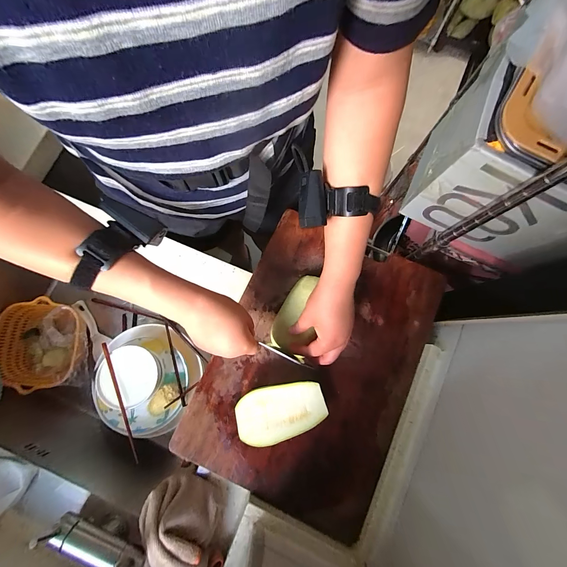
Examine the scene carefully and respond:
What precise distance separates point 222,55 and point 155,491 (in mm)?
606

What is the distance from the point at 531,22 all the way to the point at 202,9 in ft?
1.15

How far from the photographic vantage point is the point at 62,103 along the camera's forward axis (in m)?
0.19

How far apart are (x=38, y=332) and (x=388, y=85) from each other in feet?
3.08

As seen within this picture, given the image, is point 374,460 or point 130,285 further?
point 374,460

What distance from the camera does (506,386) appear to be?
0.40 m

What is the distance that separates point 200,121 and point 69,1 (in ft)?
0.34

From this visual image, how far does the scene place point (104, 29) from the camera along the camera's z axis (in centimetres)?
15.9

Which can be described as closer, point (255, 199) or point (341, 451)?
point (255, 199)

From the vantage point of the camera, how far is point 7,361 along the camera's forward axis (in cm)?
65.4

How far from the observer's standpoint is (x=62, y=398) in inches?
27.55

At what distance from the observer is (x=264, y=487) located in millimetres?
458

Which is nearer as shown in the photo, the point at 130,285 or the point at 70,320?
the point at 130,285

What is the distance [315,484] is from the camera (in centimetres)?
46.4

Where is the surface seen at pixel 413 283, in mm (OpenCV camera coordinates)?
(253, 0, 534)

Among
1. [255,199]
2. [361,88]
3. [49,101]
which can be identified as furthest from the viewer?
[255,199]

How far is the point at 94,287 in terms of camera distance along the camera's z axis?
308 mm

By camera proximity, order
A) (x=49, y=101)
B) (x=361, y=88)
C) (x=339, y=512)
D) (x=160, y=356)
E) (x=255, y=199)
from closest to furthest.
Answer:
(x=49, y=101) → (x=361, y=88) → (x=255, y=199) → (x=339, y=512) → (x=160, y=356)

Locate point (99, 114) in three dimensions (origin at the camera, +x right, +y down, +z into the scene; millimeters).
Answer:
(-137, -125, 204)

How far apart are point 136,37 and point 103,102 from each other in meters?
0.05

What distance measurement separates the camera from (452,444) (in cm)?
48.6

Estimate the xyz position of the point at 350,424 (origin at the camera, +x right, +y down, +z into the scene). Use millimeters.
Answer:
(118, 250, 487)

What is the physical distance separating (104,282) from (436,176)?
17.59 inches
